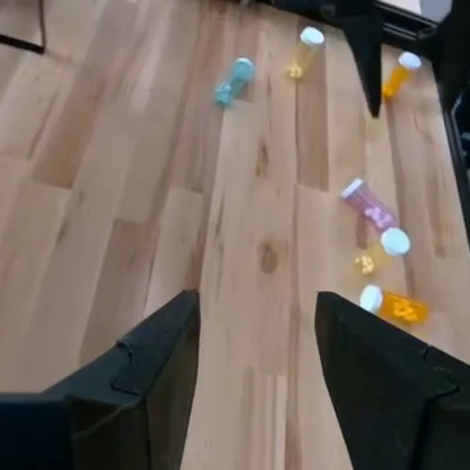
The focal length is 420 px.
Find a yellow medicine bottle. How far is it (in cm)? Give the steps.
Position in the image: (312, 38)
Edges: (292, 77), (316, 29)
Size in pixels = √((316 - 292)² + (77 - 29)²) = 54 px
Real size ≈ 6.4 cm
Depth = focal length · real size / size in pixels = 420 · 6.4 / 54 = 49.8 cm
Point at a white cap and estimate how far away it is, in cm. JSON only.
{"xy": [394, 236], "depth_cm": 39.3}
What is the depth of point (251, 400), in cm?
36.1
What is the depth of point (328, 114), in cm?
53.7
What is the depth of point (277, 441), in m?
0.354
